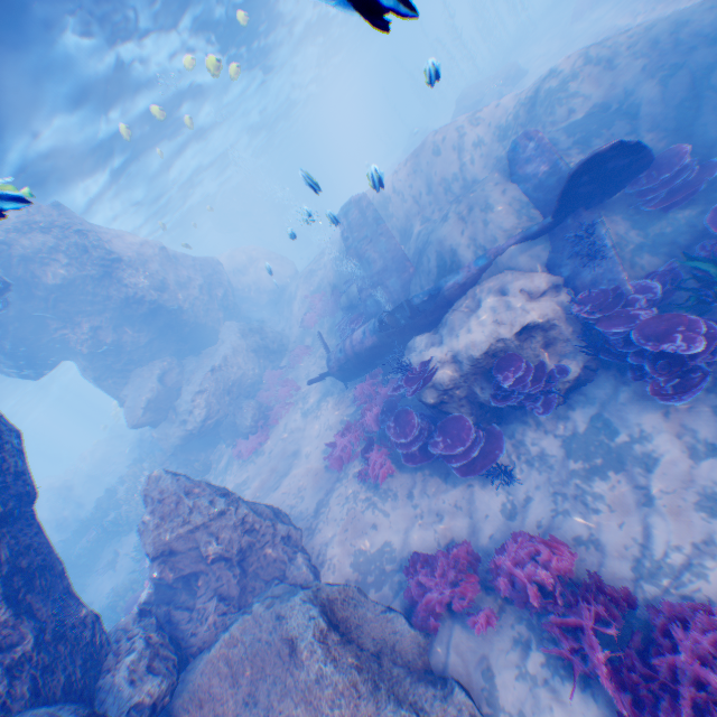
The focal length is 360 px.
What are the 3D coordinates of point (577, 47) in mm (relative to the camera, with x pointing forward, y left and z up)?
(19188, -11722, 16639)

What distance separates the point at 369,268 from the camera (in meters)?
14.0

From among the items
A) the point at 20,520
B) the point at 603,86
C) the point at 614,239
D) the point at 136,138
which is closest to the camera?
the point at 20,520

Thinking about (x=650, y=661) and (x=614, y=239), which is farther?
(x=614, y=239)

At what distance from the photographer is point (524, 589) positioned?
5859 millimetres

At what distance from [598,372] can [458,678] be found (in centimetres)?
613

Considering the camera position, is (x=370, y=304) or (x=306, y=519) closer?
(x=306, y=519)

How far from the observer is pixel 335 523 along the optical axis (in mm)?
9461

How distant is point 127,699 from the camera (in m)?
5.04

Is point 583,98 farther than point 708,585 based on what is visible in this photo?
Yes

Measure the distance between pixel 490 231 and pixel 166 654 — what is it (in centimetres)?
1090

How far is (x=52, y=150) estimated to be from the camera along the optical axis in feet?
44.2

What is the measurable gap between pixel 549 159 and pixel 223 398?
50.2ft

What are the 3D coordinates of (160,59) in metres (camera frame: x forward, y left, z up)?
(14.77, 8.15, 12.30)

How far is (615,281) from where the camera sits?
24.5 ft

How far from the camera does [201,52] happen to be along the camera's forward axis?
16875 mm

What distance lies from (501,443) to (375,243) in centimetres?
894

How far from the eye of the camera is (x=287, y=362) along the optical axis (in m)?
20.4

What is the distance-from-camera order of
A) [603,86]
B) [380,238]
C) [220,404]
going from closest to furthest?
[603,86] < [380,238] < [220,404]

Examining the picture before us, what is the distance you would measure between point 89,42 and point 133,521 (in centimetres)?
1960

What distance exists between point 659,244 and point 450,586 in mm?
8111

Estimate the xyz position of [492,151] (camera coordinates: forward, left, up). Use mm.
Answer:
(12211, -4560, 7040)

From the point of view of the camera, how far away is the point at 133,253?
16.3 meters
